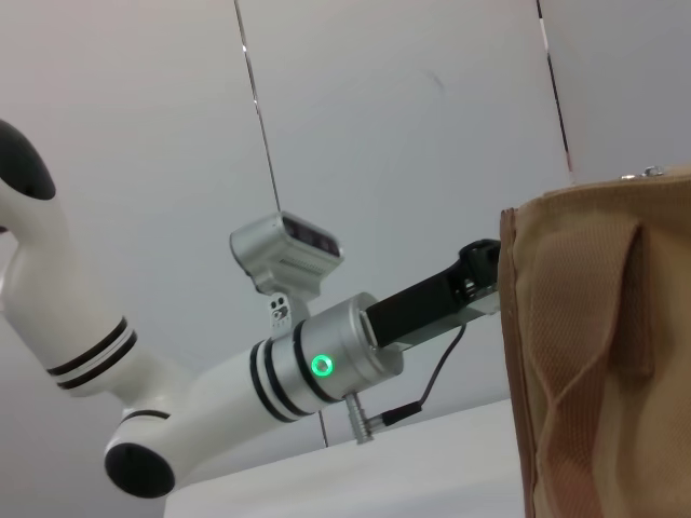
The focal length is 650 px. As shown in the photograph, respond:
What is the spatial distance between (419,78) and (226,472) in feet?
1.787

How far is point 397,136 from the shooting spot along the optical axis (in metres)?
0.839

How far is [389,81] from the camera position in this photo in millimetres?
838

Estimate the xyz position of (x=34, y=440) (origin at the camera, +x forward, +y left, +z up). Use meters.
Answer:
(0.729, 0.352, -0.199)

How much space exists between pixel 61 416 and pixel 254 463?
22.4 cm

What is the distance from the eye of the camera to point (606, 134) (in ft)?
2.756

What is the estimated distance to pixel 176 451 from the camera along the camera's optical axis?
46.2 cm

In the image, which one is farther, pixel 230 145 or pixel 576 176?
pixel 576 176

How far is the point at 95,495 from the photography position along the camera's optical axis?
742 mm

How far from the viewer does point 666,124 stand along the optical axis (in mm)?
767

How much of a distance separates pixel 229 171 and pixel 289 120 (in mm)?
98

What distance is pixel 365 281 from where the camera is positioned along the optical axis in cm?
82.4

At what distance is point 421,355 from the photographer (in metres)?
0.836

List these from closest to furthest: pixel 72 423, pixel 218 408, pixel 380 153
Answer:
pixel 218 408, pixel 72 423, pixel 380 153

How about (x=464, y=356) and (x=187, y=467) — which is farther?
(x=464, y=356)

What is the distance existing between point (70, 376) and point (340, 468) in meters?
0.361

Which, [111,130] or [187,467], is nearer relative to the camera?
[187,467]

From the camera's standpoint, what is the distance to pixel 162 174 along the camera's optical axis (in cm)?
77.5

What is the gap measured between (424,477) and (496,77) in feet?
1.704

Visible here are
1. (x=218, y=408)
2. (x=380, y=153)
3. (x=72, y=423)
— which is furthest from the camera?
(x=380, y=153)

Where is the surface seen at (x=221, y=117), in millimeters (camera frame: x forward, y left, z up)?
(791, 158, 173)

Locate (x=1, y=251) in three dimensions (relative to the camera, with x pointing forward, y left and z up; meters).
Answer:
(0.743, 0.395, 0.010)

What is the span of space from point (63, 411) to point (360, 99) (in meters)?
0.508
